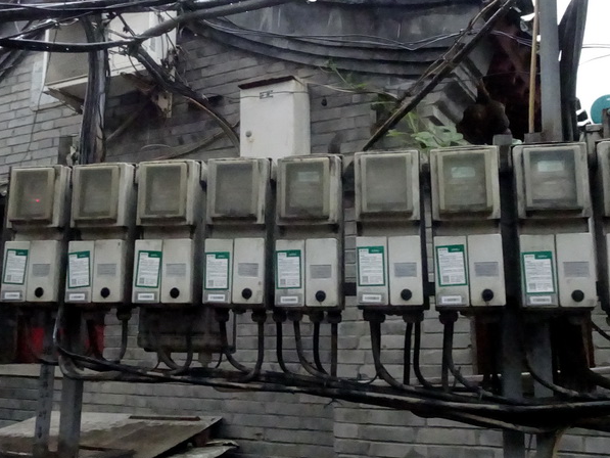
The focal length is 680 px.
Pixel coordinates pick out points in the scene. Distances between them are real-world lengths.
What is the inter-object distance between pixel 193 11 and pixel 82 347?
6.90 feet

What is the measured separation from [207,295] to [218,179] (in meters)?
0.54

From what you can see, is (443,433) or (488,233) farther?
(443,433)

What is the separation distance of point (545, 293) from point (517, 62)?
13.8ft

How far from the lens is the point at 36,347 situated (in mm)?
6751

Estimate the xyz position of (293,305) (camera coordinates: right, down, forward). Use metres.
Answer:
(-0.05, 0.33, 2.98)

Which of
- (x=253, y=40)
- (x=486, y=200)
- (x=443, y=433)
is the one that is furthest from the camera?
(x=253, y=40)

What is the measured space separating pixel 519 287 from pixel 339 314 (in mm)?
768

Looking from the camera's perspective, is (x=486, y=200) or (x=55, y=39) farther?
(x=55, y=39)

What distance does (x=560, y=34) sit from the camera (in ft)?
11.1

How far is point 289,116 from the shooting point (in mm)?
5359

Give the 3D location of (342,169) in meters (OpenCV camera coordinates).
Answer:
(0.17, -0.27, 3.08)

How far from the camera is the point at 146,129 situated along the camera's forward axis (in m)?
6.25

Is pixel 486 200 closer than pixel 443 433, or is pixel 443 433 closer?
pixel 486 200

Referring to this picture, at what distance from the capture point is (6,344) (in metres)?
6.65

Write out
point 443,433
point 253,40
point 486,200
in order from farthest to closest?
point 253,40, point 443,433, point 486,200

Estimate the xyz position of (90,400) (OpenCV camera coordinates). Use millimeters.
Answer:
(-1915, 1525, 5963)

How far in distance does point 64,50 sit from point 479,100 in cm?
393

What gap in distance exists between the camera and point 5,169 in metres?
6.92

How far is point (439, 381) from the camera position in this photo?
3.47 m

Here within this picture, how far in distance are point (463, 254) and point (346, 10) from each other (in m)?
3.30

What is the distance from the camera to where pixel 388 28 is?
17.7ft

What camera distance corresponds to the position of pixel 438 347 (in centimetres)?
469
